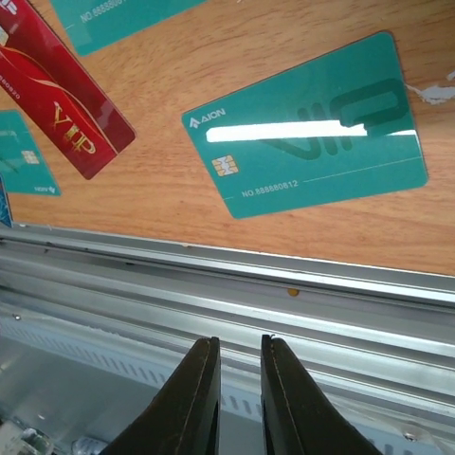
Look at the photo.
Input: If a push sent the teal card at pixel (319, 133) sliding toward the credit card at pixel (94, 24), which direction would it head from the camera's viewpoint, right or left?
Output: left
Input: Suppose a light puff of air blows the teal card at pixel (319, 133) slightly toward the camera's left. Do the teal card at pixel (319, 133) and the credit card at pixel (94, 24) end up further apart or closer together?
Output: closer together
Input: Would a rule saying the gripper must be to the right of the red VIP card at pixel (14, 45), in the camera's view, be satisfied?
Output: yes
Input: Suppose the image is mirrored so that its left and right trade places. Is the red VIP card at pixel (14, 45) then on the left or right side?
Output: right
